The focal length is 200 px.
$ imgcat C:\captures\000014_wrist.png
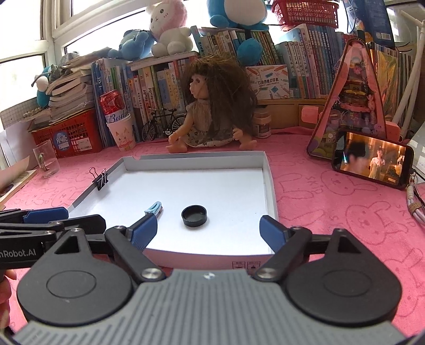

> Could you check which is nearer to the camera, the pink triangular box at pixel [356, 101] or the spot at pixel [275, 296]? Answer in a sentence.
I'd say the spot at pixel [275, 296].
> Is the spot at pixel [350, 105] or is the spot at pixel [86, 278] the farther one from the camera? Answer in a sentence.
The spot at pixel [350, 105] is the more distant one.
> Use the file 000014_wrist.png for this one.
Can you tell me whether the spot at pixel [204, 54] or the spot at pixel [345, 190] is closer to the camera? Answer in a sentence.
That's the spot at pixel [345, 190].
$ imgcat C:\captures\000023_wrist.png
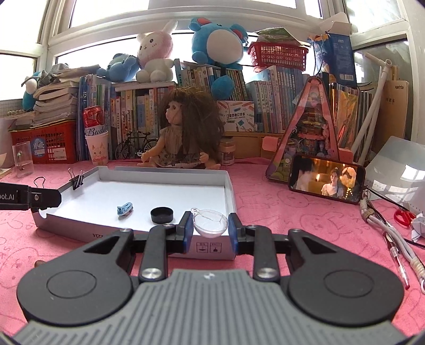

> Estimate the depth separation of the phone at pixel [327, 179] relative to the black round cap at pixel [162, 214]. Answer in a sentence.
Depth difference is 2.9 inches.
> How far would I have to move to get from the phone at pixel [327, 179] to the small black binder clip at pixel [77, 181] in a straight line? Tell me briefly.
Straight line: 19.7 inches.
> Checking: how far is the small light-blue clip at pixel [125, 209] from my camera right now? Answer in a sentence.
It's roughly 11.0 inches from the lens.
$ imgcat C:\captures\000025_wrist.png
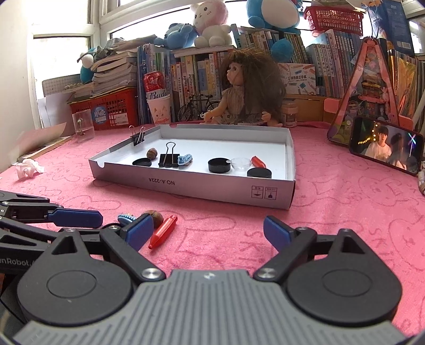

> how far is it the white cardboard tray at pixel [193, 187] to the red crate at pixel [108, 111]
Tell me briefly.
About 25.5 inches, straight-line.
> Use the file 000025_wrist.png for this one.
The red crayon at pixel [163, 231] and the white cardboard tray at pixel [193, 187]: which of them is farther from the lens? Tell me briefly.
The white cardboard tray, by depth.
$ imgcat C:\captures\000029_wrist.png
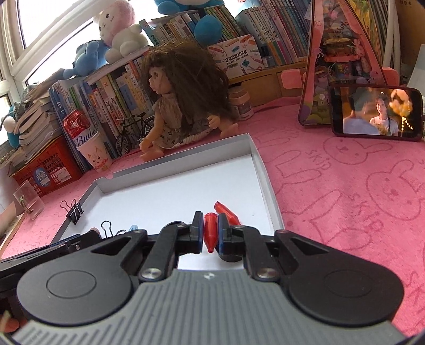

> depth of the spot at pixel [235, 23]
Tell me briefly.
Roughly 16.4 inches.
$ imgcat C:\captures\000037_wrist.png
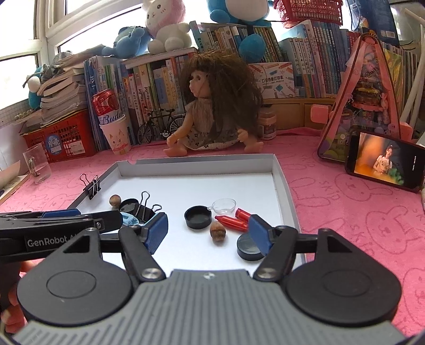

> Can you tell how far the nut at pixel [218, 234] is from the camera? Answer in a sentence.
The camera is 8.1 inches from the nut at pixel [218, 234].
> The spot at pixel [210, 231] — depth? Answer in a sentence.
It's roughly 8.3 inches from the lens.
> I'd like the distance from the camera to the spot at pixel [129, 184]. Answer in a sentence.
Its depth is about 13.5 inches.
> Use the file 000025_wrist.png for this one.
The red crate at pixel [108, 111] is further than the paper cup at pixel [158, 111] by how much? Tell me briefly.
Roughly 3.6 inches.
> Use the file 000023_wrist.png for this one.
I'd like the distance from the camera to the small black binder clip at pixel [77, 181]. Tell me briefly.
Depth: 12.8 inches.
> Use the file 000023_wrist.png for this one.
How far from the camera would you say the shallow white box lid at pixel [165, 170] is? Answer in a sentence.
I'd say 16.2 inches.
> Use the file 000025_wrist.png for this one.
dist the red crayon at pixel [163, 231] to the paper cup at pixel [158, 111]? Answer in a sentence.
I'd say 19.6 inches.
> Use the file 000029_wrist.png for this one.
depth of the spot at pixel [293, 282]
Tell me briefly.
Approximately 1.9 inches.
